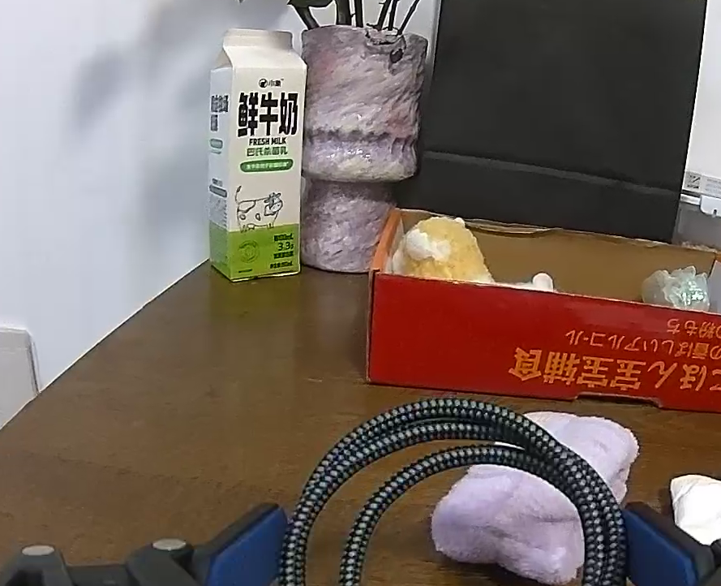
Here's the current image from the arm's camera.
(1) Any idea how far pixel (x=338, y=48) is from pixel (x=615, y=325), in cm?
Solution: 36 centimetres.
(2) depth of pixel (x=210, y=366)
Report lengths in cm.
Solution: 39 centimetres.
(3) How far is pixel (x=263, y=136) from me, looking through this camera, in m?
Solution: 0.54 metres.
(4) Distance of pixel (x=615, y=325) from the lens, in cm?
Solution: 34 centimetres.
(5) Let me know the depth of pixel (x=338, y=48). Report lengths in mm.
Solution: 531 millimetres.
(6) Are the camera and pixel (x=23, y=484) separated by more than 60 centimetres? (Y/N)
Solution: N.
